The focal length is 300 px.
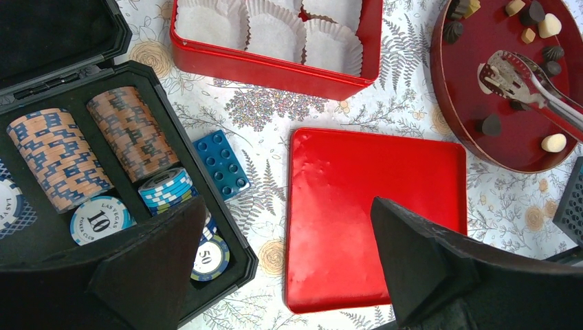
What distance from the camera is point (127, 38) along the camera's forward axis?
9.03 inches

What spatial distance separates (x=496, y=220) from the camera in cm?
42.2

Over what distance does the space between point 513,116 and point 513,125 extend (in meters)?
0.014

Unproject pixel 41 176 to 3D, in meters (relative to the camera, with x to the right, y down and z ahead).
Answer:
(-0.173, 0.006, 0.202)

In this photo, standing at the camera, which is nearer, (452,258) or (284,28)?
(452,258)

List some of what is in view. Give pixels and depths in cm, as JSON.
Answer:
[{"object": "round plate", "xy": [456, 111], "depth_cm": 40.5}, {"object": "paper cup", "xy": [333, 45], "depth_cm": 34.8}, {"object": "red lid", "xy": [337, 213], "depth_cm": 34.2}]

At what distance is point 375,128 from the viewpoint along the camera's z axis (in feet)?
1.204

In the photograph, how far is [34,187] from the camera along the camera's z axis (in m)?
0.211

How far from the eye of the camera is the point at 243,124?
315 millimetres

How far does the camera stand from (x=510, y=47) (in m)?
0.448

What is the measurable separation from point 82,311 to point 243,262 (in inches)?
7.98

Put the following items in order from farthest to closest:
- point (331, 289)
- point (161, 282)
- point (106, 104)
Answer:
1. point (331, 289)
2. point (106, 104)
3. point (161, 282)

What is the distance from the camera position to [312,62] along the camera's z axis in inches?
13.36

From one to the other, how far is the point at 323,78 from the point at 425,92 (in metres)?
0.181

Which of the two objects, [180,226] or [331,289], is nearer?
[180,226]

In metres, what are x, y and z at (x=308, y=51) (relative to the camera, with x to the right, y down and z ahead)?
(0.018, -0.134, 0.340)

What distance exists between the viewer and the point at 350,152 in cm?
35.2

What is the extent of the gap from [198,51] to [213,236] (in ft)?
0.522
